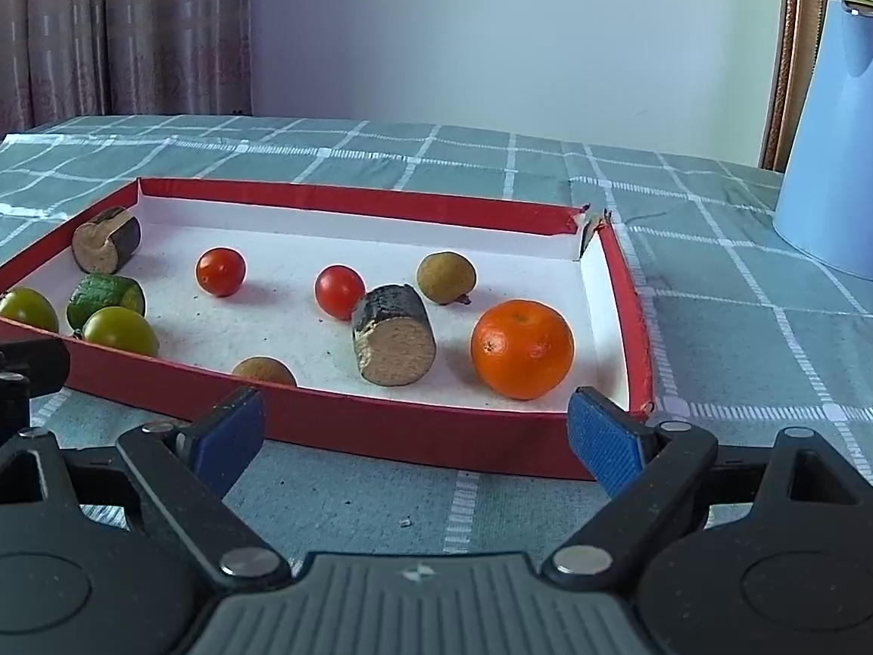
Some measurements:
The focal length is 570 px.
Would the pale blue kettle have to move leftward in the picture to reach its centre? yes
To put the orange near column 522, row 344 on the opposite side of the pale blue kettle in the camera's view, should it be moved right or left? right
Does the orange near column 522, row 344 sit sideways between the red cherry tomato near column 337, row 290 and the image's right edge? yes
